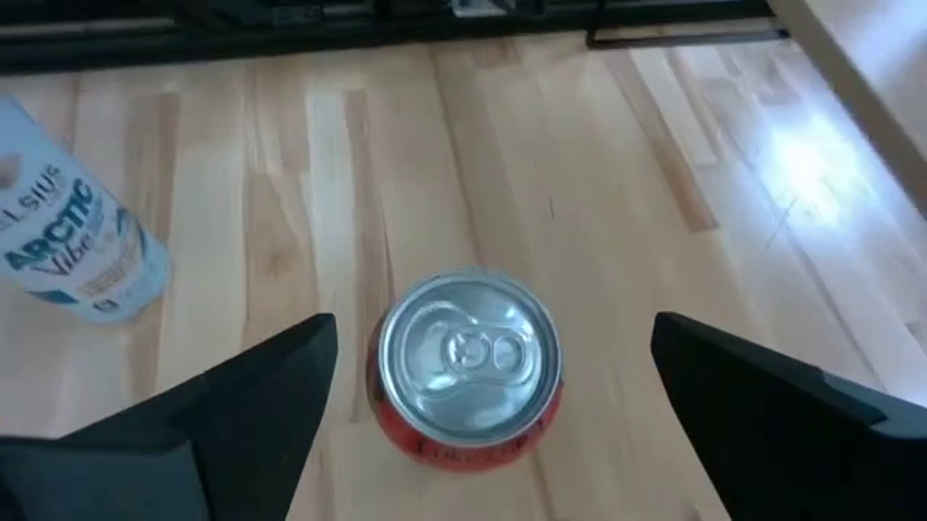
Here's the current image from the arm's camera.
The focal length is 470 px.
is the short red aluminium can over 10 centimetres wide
no
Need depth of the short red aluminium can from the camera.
13.7 centimetres
